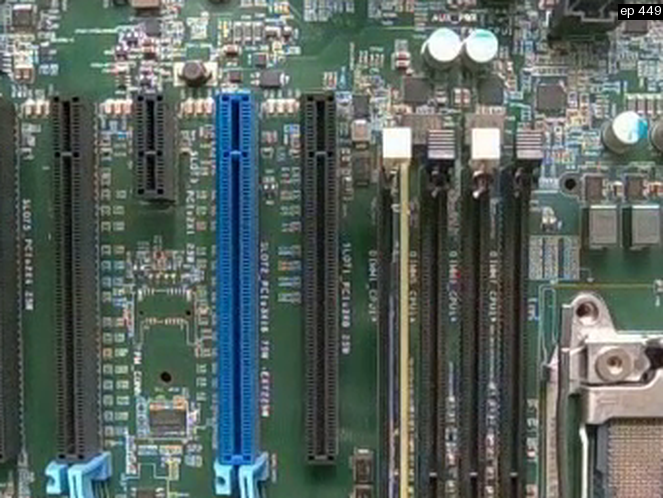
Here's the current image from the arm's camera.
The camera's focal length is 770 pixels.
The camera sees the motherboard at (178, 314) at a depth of 20 cm.
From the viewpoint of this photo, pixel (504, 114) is 19 cm away.
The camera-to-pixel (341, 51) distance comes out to 20 cm.
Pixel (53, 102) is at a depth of 19 cm.
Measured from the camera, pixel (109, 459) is 19 cm away.
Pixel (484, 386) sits 19 cm from the camera.
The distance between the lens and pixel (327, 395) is 19 cm.
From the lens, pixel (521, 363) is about 19 cm away.
